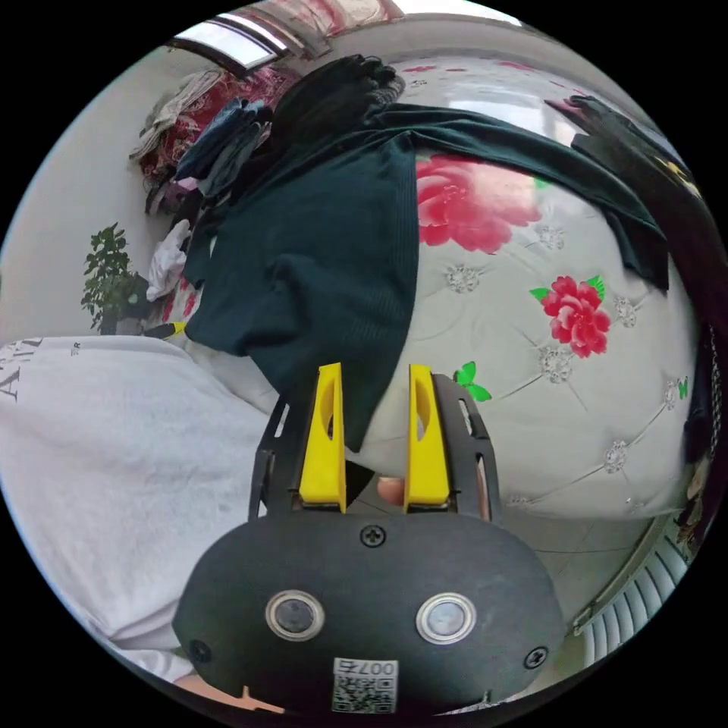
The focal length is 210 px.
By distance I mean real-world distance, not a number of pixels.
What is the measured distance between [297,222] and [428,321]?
0.315 meters

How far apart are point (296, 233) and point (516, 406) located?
0.425 meters

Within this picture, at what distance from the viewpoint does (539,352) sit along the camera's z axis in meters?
0.180

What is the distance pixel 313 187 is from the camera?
34.1cm

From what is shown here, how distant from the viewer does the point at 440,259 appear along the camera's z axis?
23.8 cm

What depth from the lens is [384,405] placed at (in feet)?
0.818

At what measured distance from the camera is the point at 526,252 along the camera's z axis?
190 mm

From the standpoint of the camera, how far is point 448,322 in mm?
229

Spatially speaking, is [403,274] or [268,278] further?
[268,278]

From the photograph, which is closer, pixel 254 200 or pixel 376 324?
pixel 376 324

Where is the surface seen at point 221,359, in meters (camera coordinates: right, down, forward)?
(-0.306, -0.024, 0.413)

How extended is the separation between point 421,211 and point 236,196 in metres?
0.618

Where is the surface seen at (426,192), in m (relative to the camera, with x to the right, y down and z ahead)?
(0.102, -0.274, 0.253)

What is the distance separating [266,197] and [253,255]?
201 millimetres

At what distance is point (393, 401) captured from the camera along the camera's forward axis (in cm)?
24.5

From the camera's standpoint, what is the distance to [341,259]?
290mm

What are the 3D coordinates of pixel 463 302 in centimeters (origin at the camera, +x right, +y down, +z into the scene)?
(11.9, -7.9, 22.3)

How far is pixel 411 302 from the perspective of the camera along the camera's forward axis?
247mm

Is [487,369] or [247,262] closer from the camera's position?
[487,369]

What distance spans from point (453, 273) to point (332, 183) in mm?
313
